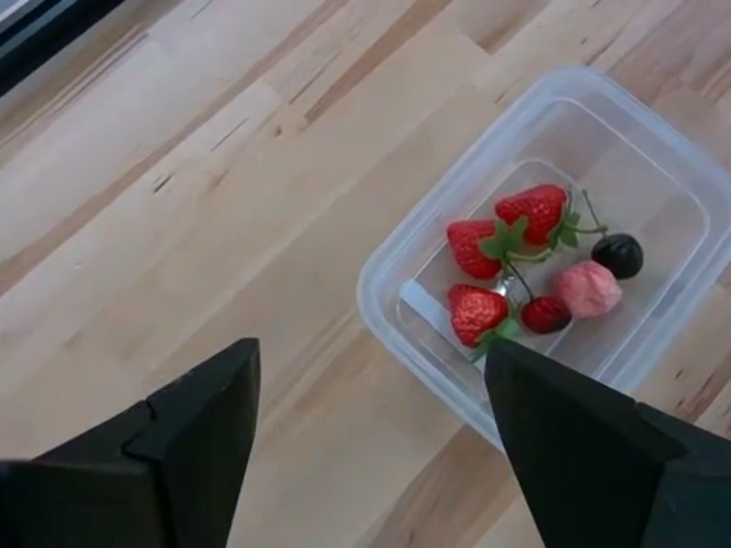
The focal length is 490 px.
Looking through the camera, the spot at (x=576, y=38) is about 318 mm away.
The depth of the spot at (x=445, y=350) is 269 mm.
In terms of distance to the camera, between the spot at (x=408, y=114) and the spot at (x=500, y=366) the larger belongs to the spot at (x=408, y=114).
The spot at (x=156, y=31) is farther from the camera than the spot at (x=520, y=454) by 200 mm.
